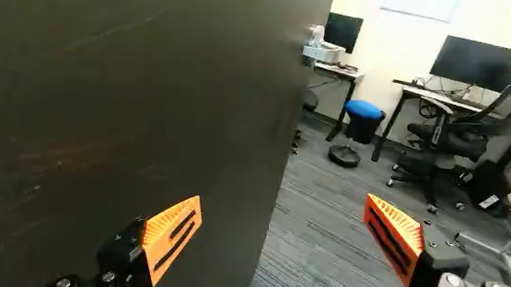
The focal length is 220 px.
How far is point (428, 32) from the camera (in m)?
2.234
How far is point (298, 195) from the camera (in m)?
1.619
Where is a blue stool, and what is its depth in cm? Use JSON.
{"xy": [365, 116], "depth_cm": 183.4}
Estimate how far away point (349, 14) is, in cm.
252.6
